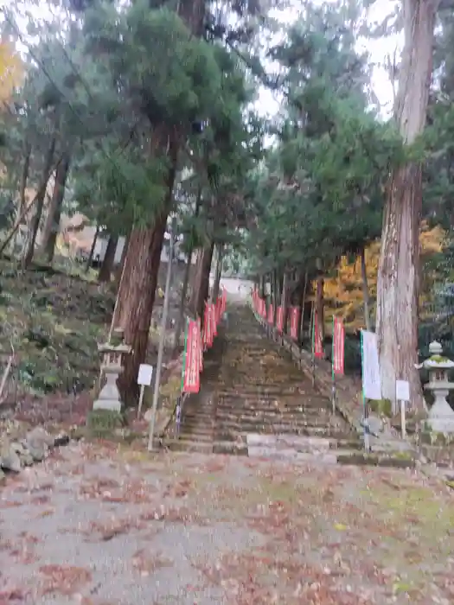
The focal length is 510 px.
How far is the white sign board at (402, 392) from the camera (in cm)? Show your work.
Edges: (402, 380), (402, 401)
True size ~ 33.4 cm
Size in the image = 401 - 380 = 21 px
Distance from the camera = focal length * true size / size in the image = 510 * 33.4 / 21 = 811.1 cm
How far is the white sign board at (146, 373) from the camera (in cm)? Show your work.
Edges: (147, 363), (143, 385)
True size ~ 34.8 cm
Size in the image = sqrt((147 - 143)**2 + (385 - 363)**2) = 22 px
Distance from the camera = focal length * true size / size in the image = 510 * 34.8 / 22 = 806.7 cm
